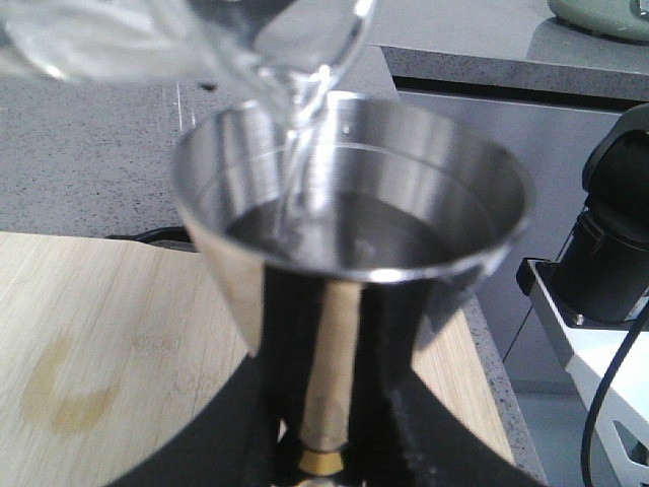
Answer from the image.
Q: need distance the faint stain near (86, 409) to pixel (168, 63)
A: 168 mm.
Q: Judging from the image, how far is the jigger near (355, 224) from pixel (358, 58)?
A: 554 mm.
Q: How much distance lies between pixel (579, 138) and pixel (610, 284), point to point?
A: 460 mm.
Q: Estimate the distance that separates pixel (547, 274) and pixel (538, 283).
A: 14 mm.
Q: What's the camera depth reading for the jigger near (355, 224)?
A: 128 mm.
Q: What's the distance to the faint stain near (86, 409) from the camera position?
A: 199 mm.
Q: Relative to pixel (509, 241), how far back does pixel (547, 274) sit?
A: 389 mm.
